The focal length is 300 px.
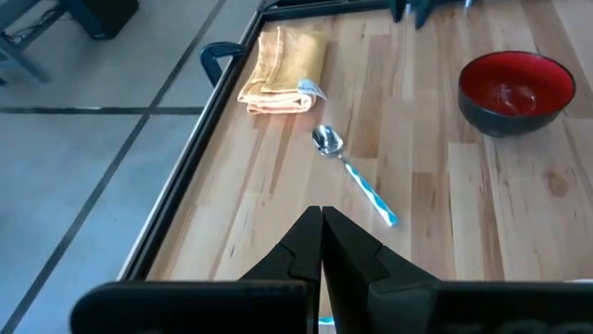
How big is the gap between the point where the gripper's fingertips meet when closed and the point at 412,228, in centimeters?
26.9

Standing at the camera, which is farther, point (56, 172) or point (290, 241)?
point (56, 172)

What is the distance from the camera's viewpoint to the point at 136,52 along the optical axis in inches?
106.00

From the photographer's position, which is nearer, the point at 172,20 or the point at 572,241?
the point at 572,241

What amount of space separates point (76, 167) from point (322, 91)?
207.3 cm

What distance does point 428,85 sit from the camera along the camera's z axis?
46.4 cm

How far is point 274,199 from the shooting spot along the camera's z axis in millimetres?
409

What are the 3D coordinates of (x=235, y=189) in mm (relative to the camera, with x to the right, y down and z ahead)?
(-91, 29, 434)

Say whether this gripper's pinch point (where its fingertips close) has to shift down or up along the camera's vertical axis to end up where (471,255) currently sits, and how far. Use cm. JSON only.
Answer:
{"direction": "down", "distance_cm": 7.1}

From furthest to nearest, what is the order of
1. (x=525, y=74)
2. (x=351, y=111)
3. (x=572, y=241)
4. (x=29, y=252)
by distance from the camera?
(x=29, y=252) > (x=351, y=111) > (x=525, y=74) > (x=572, y=241)

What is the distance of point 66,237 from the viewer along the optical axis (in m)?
1.606

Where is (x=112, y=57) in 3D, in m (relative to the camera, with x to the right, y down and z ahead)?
(-1.714, -1.027, 2.735)

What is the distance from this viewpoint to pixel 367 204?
1.227 ft

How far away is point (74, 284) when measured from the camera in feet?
4.681

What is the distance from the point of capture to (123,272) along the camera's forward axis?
0.380 meters

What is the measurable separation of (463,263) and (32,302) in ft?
6.235

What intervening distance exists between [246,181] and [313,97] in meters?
0.165

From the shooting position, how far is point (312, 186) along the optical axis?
408 millimetres

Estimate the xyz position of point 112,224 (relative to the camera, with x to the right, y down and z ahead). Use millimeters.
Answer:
(-995, 291, 1590)

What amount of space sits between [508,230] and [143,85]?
8.505 ft

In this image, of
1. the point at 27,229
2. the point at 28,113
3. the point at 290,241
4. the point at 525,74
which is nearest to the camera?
the point at 290,241

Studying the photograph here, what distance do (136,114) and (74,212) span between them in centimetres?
78.3

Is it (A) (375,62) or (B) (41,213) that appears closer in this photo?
(A) (375,62)

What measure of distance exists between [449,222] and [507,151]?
4.92 inches

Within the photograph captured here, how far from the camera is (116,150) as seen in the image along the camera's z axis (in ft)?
6.380

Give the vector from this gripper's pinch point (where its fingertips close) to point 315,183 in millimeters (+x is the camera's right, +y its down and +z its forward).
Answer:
(13, -1, 300)

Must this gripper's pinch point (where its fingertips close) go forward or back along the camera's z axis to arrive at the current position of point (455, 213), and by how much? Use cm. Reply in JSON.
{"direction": "forward", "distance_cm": 23.2}
